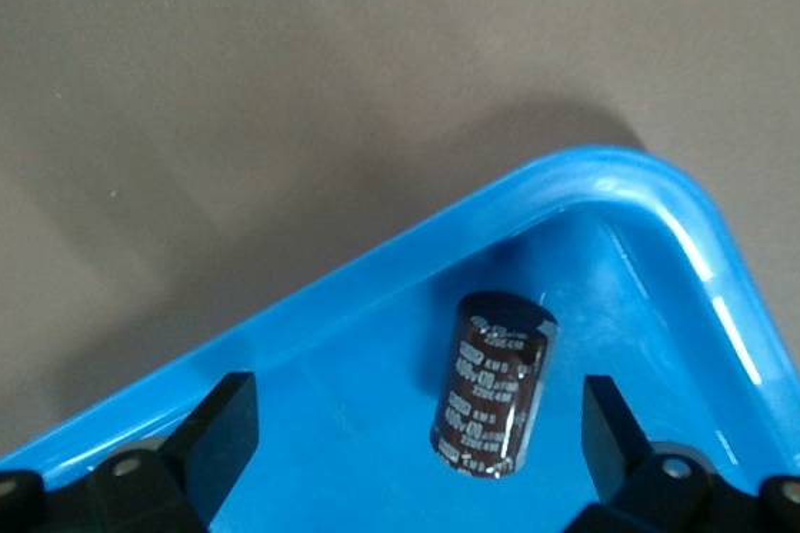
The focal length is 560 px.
width of the dark capacitor located at (493, 383)?
(1) 0.054 m
(2) 0.027 m
(2) 0.027 m
Let me know the length of the dark capacitor located at (493, 383).
(1) 0.053 m
(2) 0.024 m
(3) 0.036 m
(1) 0.053 m
How far back from the lens is the tray located at (665, 205)?
(1) 0.138 m
(2) 0.076 m
(1) 0.138 m
